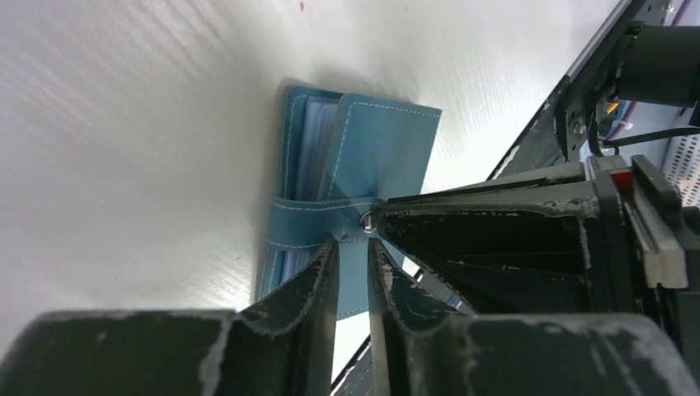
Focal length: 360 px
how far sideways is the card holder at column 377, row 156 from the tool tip 1.2 cm to the right.
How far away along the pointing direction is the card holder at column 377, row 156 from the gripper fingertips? 3.2 cm.
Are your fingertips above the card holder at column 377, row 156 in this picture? No.
